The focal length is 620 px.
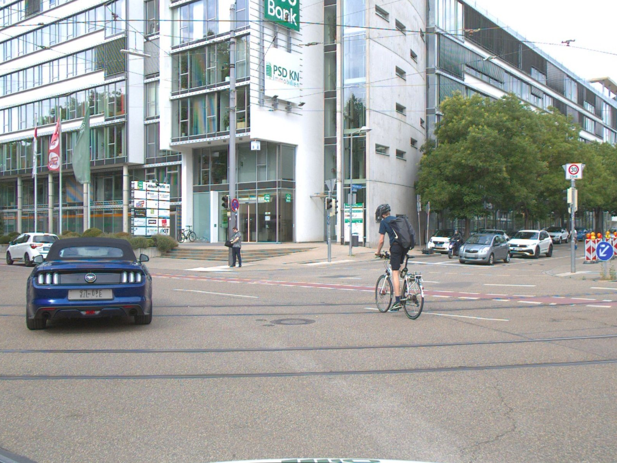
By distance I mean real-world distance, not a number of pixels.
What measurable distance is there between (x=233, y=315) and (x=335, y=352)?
398 centimetres

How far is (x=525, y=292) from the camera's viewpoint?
1573cm

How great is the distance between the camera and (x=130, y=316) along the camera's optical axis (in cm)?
898

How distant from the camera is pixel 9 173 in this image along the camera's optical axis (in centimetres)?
5964

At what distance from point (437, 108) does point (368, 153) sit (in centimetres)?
1377

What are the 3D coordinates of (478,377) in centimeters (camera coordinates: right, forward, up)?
(174, 642, -142)

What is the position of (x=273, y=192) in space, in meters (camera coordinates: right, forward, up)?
(-2.38, 42.10, 2.52)

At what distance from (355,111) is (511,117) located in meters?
10.6

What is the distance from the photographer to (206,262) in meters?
31.4

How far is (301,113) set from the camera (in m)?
42.8

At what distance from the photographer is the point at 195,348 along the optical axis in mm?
8156

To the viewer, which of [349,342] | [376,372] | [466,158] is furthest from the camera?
[466,158]

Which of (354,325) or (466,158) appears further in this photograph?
(466,158)

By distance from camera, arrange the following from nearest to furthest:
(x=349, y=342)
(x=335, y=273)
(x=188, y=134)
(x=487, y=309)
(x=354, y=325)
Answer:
1. (x=349, y=342)
2. (x=354, y=325)
3. (x=487, y=309)
4. (x=335, y=273)
5. (x=188, y=134)

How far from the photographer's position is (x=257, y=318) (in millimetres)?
10930

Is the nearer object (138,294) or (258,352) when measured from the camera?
(258,352)

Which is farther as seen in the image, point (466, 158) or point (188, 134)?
point (188, 134)

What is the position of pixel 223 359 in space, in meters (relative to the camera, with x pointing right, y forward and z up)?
(-1.00, 7.35, -1.43)

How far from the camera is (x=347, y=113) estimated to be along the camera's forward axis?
42.6 meters

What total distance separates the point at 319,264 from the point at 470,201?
52.4ft

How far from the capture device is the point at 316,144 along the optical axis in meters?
44.0

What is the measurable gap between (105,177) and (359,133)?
80.1ft

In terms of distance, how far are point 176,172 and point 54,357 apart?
136ft
